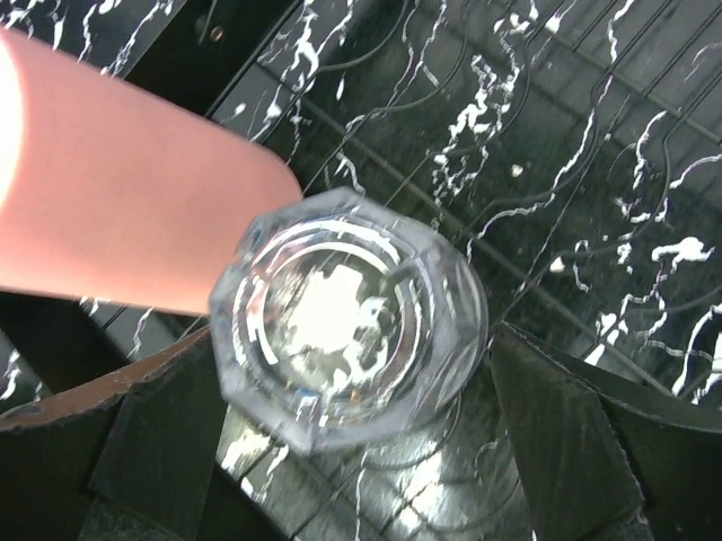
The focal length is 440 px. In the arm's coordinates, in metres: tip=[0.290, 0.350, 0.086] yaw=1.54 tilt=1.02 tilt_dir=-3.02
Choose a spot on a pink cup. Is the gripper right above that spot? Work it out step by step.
Pink cup: at (125, 215)
Where the gripper would land: (360, 332)
Error right in the image ≈ -0.049 m
Error up in the image ≈ 0.031 m
Image right, in the arm's axes = (cos(yaw), sin(yaw)) = (cos(1.54), sin(1.54)) = (0.031, 1.000)
Image up, in the arm's axes = (-sin(yaw), cos(yaw)) = (-1.000, 0.031)
Move = error right * image right + error up * image up = -0.049 * (0.031, 1.000) + 0.031 * (-1.000, 0.031) = (-0.033, -0.048) m
Goal = tip + move = (0.290, 0.350) + (-0.033, -0.048) = (0.257, 0.302) m
Distance to move = sqrt((-0.033)^2 + (-0.048)^2) = 0.058 m
Lined up (within 0.02 m)? 0.058 >= 0.02, so no
